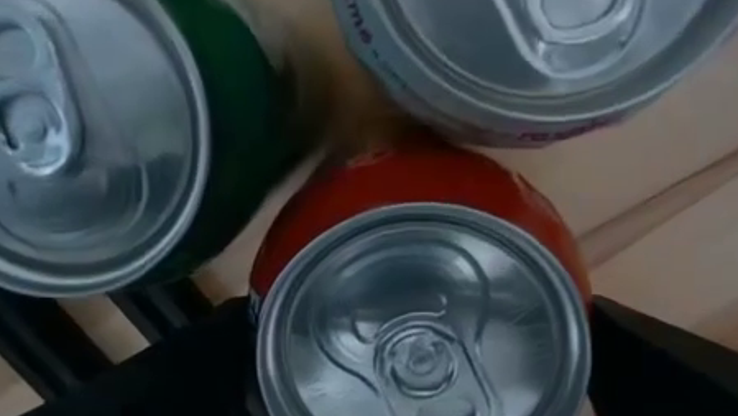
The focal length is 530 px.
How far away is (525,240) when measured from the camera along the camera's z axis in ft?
0.27

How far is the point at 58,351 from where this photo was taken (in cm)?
21.0

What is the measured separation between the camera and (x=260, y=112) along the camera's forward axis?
9.5cm

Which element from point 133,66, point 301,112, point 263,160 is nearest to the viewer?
point 133,66

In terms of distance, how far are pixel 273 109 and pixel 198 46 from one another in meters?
0.02

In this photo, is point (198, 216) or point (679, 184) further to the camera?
point (679, 184)

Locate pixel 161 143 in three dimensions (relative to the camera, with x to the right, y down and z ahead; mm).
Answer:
(-32, -10, 81)

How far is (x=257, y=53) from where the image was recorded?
0.10 metres

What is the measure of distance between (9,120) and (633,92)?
94 mm

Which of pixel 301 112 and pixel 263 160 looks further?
pixel 301 112

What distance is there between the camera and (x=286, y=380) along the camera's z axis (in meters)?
0.09

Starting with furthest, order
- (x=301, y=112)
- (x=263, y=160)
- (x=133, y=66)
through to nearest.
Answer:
(x=301, y=112) → (x=263, y=160) → (x=133, y=66)

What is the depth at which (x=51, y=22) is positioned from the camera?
0.255 ft

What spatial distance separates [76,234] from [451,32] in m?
0.07

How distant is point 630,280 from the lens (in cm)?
21.0

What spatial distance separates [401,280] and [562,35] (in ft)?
0.14

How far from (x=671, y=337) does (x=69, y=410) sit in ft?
0.28

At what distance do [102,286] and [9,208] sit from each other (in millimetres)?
19

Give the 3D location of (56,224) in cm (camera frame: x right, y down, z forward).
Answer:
(-5.0, 0.3, 8.4)

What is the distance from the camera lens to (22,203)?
8.3cm

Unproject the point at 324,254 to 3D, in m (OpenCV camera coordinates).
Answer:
(-0.007, 0.007, 0.083)

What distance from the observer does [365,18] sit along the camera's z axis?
0.08 meters

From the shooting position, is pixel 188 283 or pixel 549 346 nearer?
pixel 549 346
